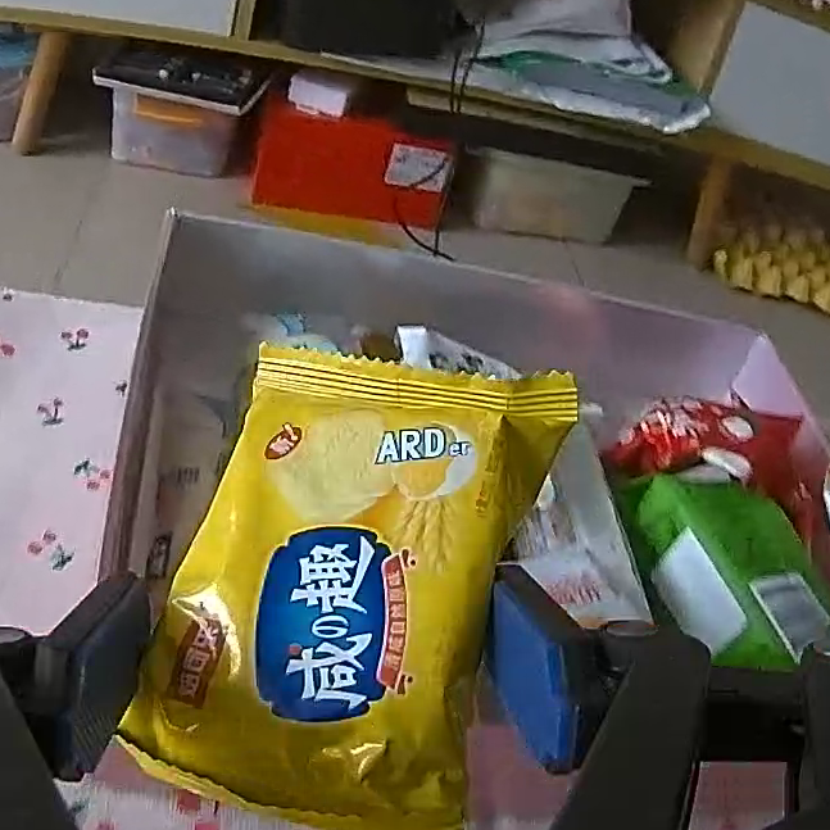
> I'm curious how wide the red box is.
12.1 centimeters
> What's the end-to-end length of the red box?
23.1 centimeters
> Work out how far the red box is from the camera's viewpoint.
108.4 centimeters
> i need the depth for the yellow chip bag
14.7 centimeters
